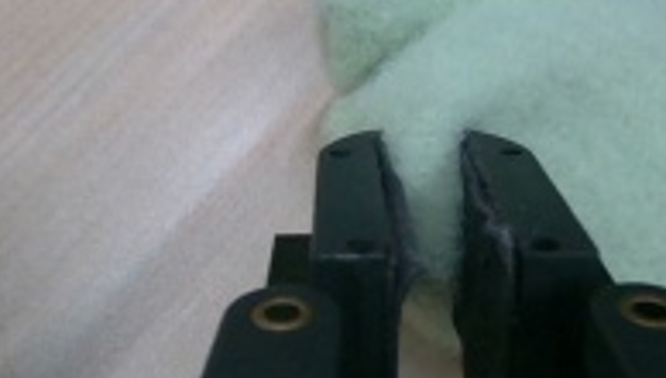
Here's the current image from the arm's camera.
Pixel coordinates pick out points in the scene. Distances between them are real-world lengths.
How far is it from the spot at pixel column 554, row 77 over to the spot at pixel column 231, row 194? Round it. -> approx. 2 in
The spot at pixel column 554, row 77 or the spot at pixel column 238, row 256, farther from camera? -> the spot at pixel column 238, row 256
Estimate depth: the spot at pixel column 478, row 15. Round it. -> approx. 4 in
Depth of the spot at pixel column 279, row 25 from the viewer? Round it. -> approx. 6 in
